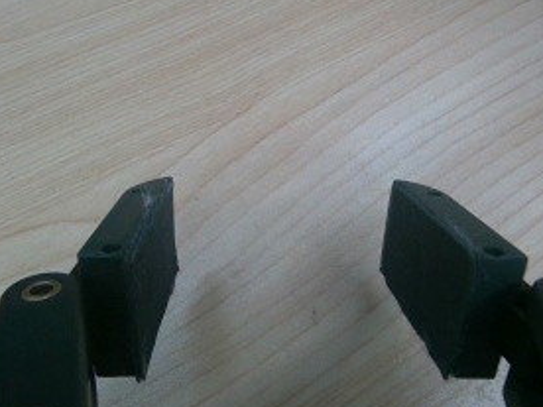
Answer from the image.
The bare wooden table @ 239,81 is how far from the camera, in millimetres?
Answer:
155 mm
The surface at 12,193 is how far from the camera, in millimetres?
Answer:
137 mm
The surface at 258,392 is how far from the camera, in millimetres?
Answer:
107 mm
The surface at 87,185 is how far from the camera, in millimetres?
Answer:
137 mm
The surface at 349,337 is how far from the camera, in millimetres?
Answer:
112 mm
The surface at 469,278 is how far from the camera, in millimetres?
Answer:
73 mm
